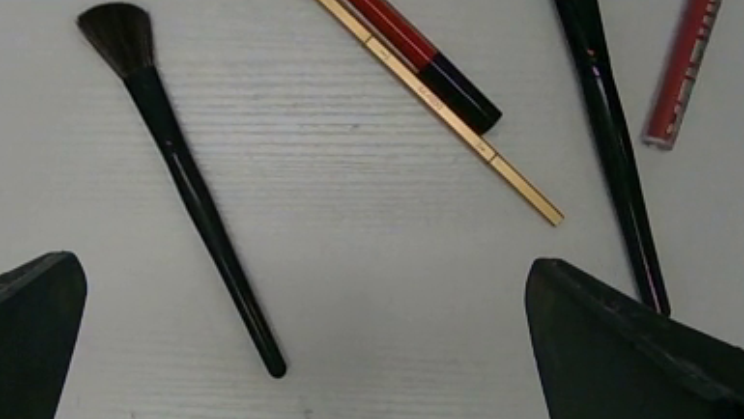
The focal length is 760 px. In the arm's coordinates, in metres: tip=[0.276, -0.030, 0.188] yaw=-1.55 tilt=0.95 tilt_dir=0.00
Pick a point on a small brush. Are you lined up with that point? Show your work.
Small brush: at (114, 27)
Going straight down, the gripper lands at: (313, 251)
Gap right in the image ≈ -0.083 m
Gap up in the image ≈ 0.094 m
Image right, in the arm's axes = (cos(yaw), sin(yaw)) = (cos(-1.55), sin(-1.55)) = (0.021, -1.000)
Image up, in the arm's axes = (-sin(yaw), cos(yaw)) = (1.000, 0.021)
Move = gap right × image right + gap up × image up = -0.083 × (0.021, -1.000) + 0.094 × (1.000, 0.021) = (0.092, 0.085) m
New position = tip + move = (0.276, -0.030) + (0.092, 0.085) = (0.368, 0.055) m
Length of the move = √(0.092² + 0.085²) = 0.125 m
Lined up (within 0.02 m)? 0.125 ≥ 0.02, so no
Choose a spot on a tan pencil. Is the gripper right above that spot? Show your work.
Tan pencil: at (350, 22)
Going straight down, the gripper lands at: (313, 251)
Gap right in the image ≈ 0.016 m
Gap up in the image ≈ 0.097 m
Image right, in the arm's axes = (cos(yaw), sin(yaw)) = (cos(-1.55), sin(-1.55)) = (0.021, -1.000)
Image up, in the arm's axes = (-sin(yaw), cos(yaw)) = (1.000, 0.021)
Move = gap right × image right + gap up × image up = 0.016 × (0.021, -1.000) + 0.097 × (1.000, 0.021) = (0.097, -0.014) m
New position = tip + move = (0.276, -0.030) + (0.097, -0.014) = (0.373, -0.044) m
Length of the move = √(0.097² + (-0.014)²) = 0.098 m
Lined up (within 0.02 m)? 0.098 ≥ 0.02, so no
